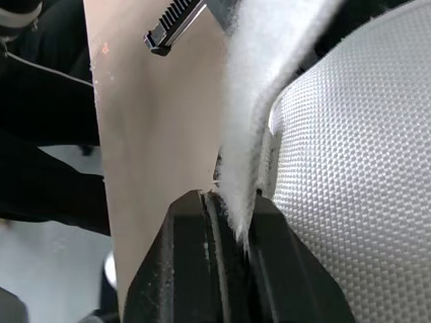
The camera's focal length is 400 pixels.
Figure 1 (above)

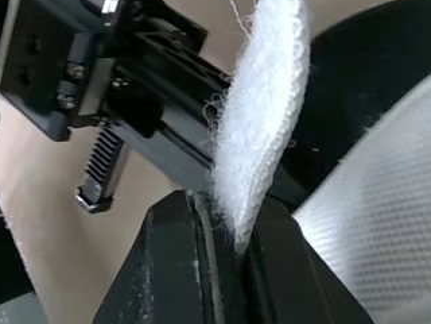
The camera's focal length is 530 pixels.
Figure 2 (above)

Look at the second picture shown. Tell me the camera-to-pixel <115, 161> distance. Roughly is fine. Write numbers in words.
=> Nineteen centimetres.
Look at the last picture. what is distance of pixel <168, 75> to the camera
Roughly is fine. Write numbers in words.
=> Fifteen centimetres.
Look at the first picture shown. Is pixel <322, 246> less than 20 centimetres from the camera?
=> Yes.
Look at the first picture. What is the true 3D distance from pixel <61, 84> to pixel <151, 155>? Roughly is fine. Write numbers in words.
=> Sixty-seven centimetres.
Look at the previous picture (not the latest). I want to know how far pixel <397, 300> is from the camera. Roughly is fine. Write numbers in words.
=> Seven centimetres.
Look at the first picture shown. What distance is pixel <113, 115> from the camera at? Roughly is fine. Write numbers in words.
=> Twenty-seven centimetres.
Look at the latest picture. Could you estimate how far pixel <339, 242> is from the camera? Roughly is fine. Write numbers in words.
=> Eleven centimetres.
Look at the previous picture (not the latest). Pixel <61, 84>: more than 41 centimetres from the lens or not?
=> Yes.
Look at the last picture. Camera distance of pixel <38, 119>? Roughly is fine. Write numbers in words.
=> Sixteen centimetres.
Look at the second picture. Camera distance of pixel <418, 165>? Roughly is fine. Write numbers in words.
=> Ten centimetres.
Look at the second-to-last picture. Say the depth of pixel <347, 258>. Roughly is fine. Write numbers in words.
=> Eight centimetres.
